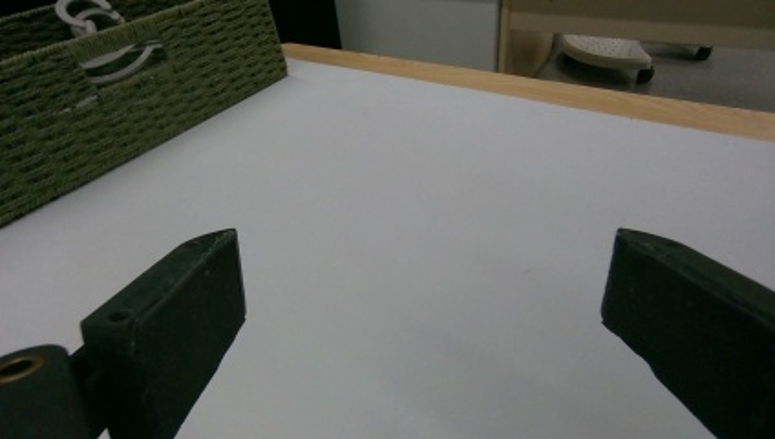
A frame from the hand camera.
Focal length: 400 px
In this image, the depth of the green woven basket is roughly 0.37 meters.
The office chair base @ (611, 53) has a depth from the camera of 1.55 meters.
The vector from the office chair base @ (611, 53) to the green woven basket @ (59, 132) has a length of 1.77 meters.
